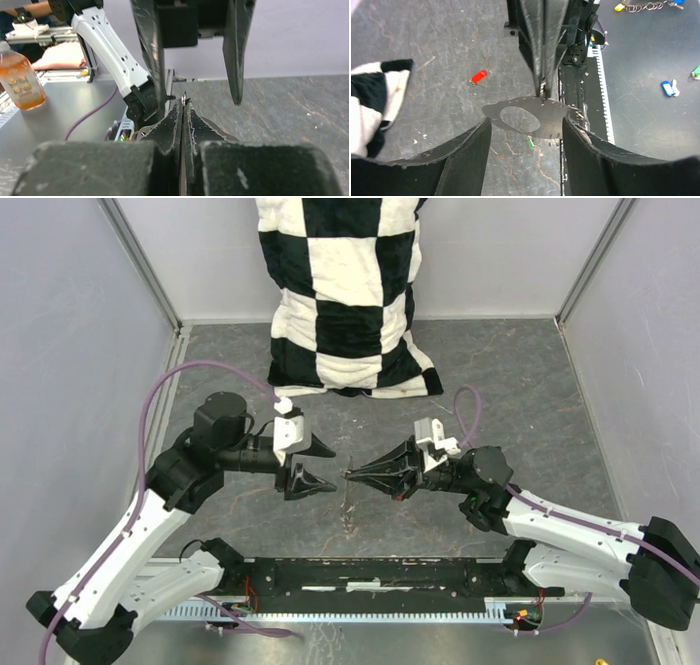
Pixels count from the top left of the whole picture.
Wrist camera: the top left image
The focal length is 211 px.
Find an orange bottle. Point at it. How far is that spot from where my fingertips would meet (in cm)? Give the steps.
Where the fingertips would meet: at (183, 103), depth ≈ 15.0 cm
Orange bottle: at (17, 79), depth ≈ 57.3 cm
Ahead = object depth - fingertip depth = 57.3 - 15.0 = 42.3 cm
Right of the fingertips ≈ -46.2 cm
Down from the fingertips ≈ -1.8 cm
Distance = √(ahead² + right² + down²) = √(42.3² + (-46.2)² + (-1.8)²) = 62.7 cm
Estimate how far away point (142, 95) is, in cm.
43.7
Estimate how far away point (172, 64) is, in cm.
79.5
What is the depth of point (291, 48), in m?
0.75
